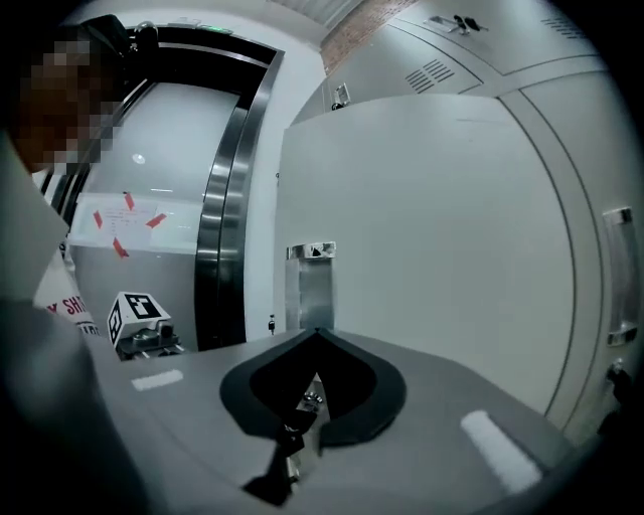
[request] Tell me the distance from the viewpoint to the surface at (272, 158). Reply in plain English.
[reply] About 575 millimetres.
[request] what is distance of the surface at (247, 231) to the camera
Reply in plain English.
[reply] Around 482 millimetres.
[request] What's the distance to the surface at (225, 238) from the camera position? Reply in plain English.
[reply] Its depth is about 428 millimetres.
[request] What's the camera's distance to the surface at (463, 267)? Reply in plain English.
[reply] I'd estimate 113 millimetres.
